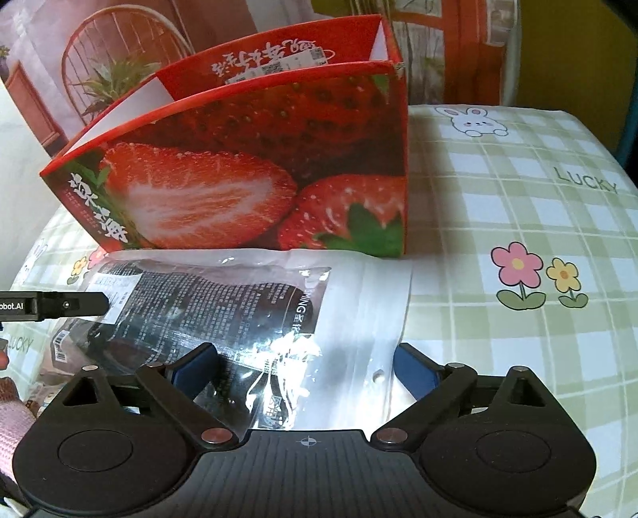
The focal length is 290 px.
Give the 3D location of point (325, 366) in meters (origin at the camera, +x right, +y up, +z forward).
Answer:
(0.012, -0.052, 0.167)

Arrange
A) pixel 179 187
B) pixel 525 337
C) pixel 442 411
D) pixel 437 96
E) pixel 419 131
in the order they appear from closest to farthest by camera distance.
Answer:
1. pixel 442 411
2. pixel 525 337
3. pixel 179 187
4. pixel 419 131
5. pixel 437 96

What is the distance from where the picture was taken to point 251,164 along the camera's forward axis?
15.2cm

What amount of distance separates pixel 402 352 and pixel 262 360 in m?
0.084

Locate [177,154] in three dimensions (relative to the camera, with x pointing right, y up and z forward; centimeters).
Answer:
(-7.5, 7.2, 15.3)

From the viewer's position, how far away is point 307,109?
0.118 meters

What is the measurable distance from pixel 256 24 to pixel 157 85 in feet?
0.598

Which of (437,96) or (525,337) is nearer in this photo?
(525,337)

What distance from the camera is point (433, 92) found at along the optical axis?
1.244 ft

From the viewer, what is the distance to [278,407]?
0.517 feet

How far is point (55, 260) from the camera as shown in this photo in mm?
332

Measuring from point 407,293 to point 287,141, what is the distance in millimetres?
116

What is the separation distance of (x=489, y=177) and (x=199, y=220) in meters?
0.249

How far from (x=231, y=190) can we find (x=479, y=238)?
0.174 meters

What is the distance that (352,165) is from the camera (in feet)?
0.462

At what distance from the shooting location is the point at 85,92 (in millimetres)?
439

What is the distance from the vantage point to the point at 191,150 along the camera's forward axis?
150 millimetres

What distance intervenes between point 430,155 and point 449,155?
0.77 inches

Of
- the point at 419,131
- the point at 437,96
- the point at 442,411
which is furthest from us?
the point at 437,96

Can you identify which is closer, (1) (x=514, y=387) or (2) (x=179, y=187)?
(1) (x=514, y=387)

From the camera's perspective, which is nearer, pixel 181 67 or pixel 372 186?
pixel 372 186

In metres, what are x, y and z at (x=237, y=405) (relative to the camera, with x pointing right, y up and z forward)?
(-0.040, -0.076, 0.162)

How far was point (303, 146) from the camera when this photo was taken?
13.6 cm
